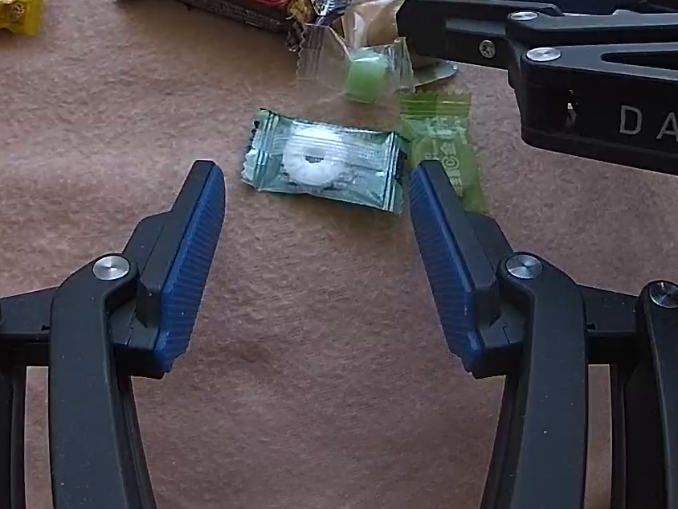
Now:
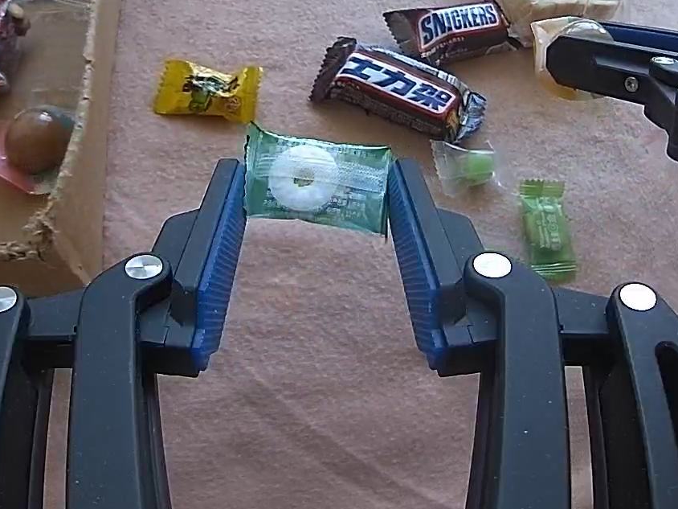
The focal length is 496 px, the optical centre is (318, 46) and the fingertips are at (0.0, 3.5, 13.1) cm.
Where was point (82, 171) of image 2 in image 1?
out of view
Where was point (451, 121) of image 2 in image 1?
[295, 11]
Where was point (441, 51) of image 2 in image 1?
out of view
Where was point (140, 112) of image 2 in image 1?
out of view
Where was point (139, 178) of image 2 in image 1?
out of view
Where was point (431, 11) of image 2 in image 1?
out of view
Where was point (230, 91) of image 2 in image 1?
out of view
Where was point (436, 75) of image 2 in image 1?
out of view
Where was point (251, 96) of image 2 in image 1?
out of view
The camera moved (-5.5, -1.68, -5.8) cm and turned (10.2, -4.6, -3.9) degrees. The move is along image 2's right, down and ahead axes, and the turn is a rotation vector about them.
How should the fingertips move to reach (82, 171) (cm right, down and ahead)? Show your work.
In image 1: out of view, so can't triangulate
Depth by eye ~ 13.1 cm
Right of the camera ~ -7.0 cm
Down from the camera ~ 3.7 cm
Offset = (right, down, depth) - fingertips = (-7.0, 3.7, 13.1) - (0.0, 3.5, 13.1) = (-7.0, 0.2, 0.0) cm
Between the fingers? no
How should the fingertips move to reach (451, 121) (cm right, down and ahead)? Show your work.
In image 1: (295, 11)
Lens distortion: small
With the camera's turn undone = (295, 11) rotated by (-10.2, 4.6, 3.9) degrees = (334, 99)
Shift in x = 334 - 451 = -117 px
Pixels from centre = 334 - 318 = 16 px
Depth = (focal length * move right - pixels from centre * move ahead) / shift = (496 * (-5.5) - 16 * (-5.8)) / (-117) = (-2728 - (-92.8)) / (-117) = -2635.2 / (-117) = 22.5 cm
Right of the camera ~ 6.3 cm
Down from the camera ~ 3.6 cm
Offset = (right, down, depth) - fingertips = (6.3, 3.6, 22.5) - (0.0, 3.5, 13.1) = (6.3, 0.1, 9.4) cm
Between the fingers? no
